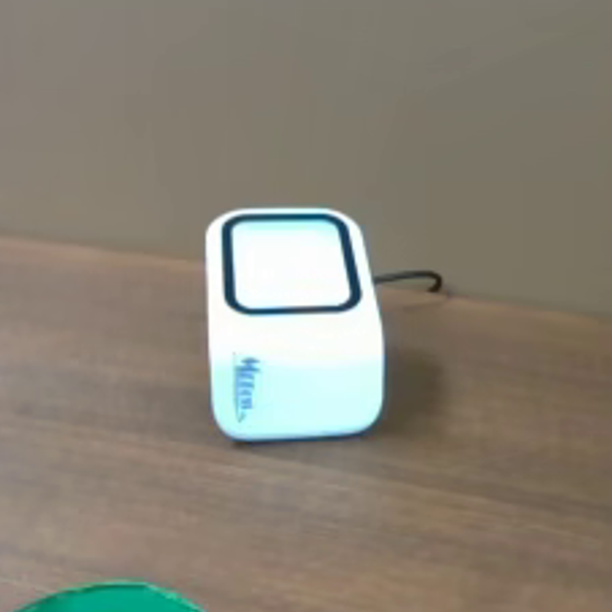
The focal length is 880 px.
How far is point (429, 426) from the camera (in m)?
0.480
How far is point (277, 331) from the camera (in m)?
0.444
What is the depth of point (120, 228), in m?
0.683
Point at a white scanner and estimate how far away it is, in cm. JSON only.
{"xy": [296, 326], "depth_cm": 44.7}
